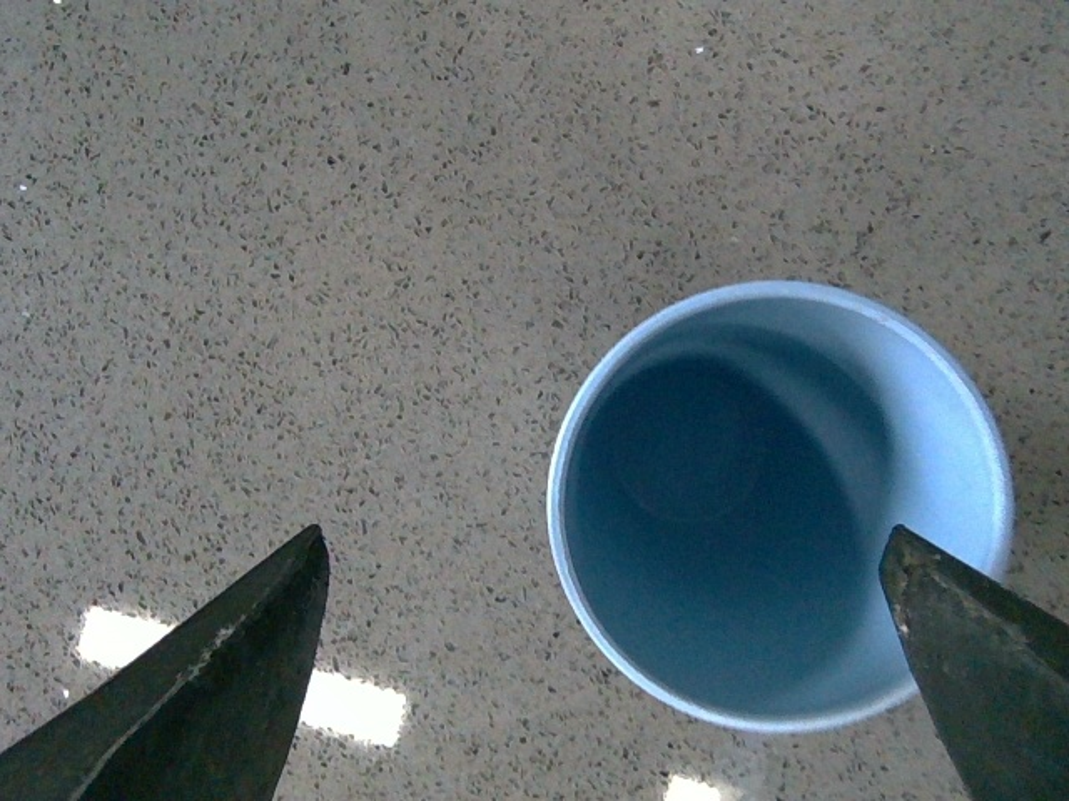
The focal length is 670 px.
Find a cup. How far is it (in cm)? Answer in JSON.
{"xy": [744, 451], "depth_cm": 21.3}
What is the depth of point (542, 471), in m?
0.219
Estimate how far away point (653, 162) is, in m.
0.217
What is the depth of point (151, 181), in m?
0.229
